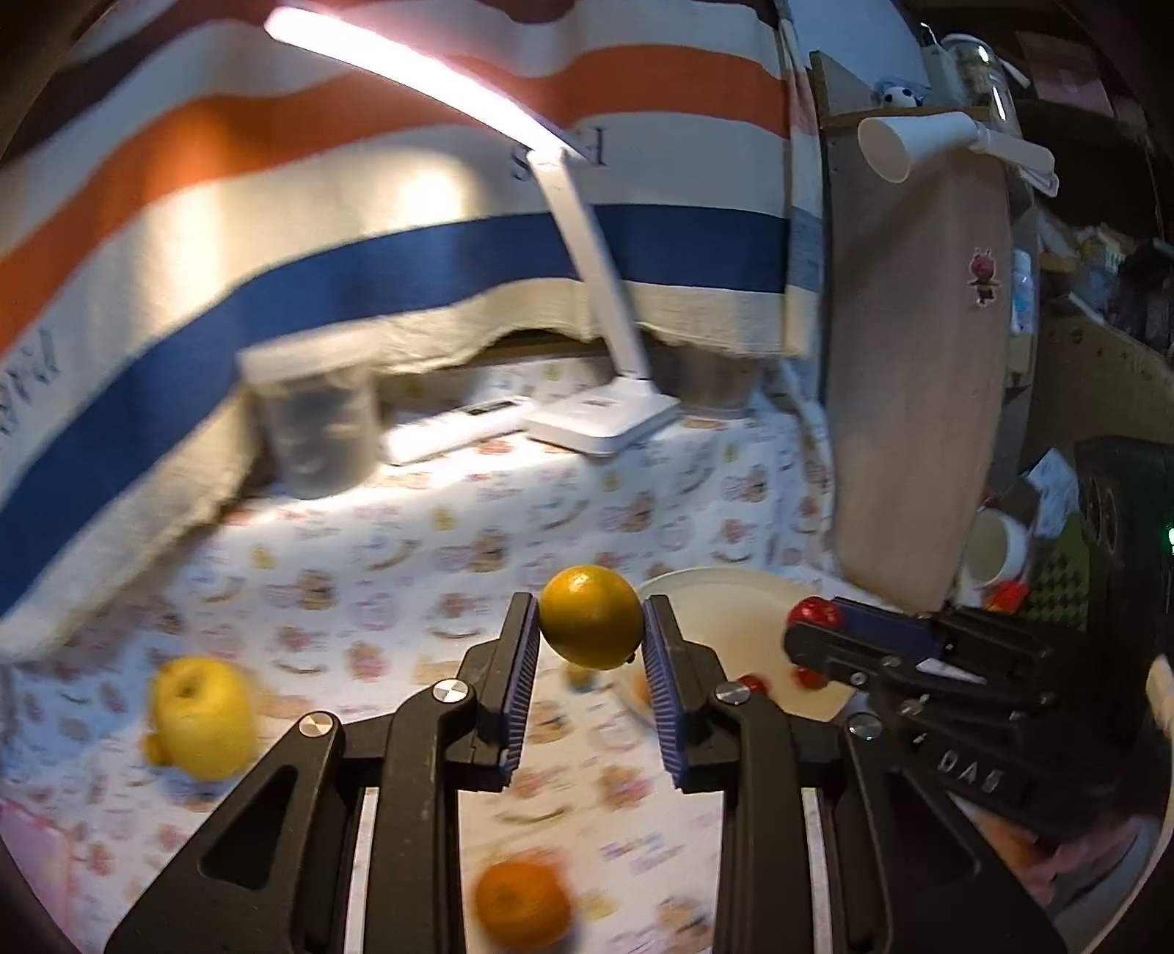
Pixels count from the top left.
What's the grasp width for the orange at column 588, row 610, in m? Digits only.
0.027
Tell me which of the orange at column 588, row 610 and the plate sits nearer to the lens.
orange
